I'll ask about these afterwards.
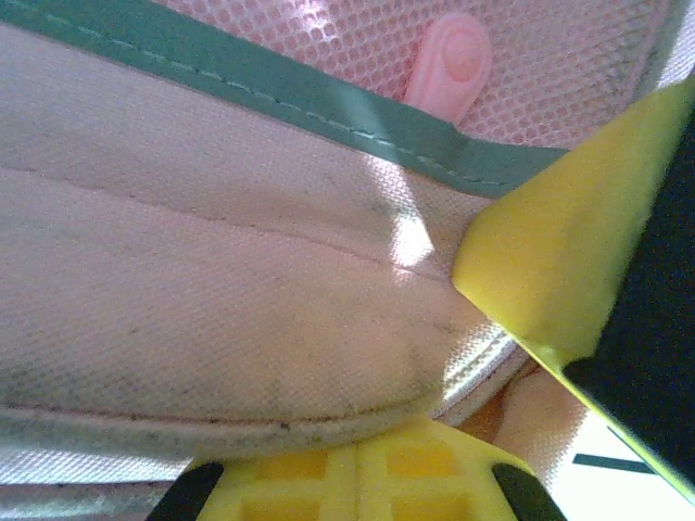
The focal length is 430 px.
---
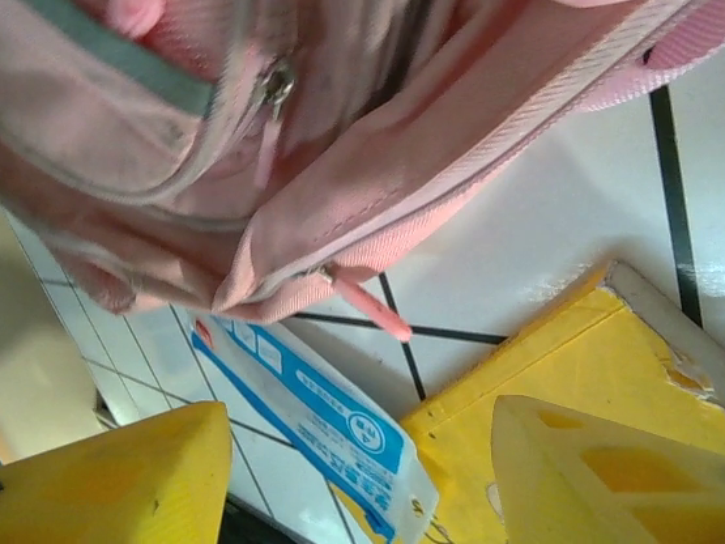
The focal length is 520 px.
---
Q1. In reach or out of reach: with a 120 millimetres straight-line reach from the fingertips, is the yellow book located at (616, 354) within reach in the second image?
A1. Yes.

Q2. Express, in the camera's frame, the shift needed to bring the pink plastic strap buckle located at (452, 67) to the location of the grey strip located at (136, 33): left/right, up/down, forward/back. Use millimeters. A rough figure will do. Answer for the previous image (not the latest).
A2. 60 millimetres left, 0 millimetres up, 13 millimetres back.

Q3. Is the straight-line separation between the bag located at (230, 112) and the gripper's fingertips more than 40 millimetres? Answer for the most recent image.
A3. Yes.

